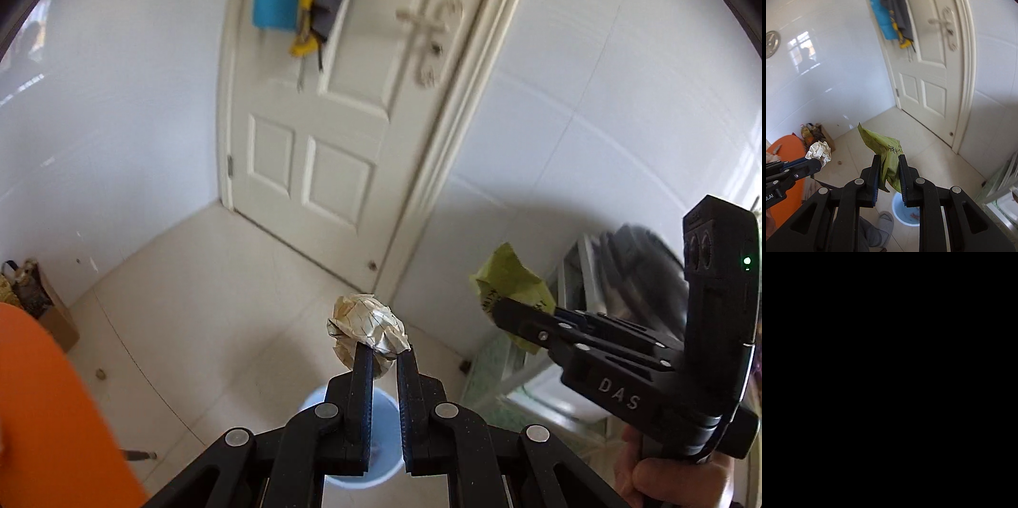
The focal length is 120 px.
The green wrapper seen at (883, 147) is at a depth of 10.9 cm.
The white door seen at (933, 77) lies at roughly 75.8 cm from the camera.
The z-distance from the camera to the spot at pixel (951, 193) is 5.8 cm.
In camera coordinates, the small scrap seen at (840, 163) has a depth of 111.0 cm.
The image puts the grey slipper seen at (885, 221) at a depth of 59.9 cm.
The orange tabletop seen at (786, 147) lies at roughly 34.2 cm from the camera.
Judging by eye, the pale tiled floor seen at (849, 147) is 125.8 cm from the camera.
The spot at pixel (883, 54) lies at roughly 113.4 cm from the camera.
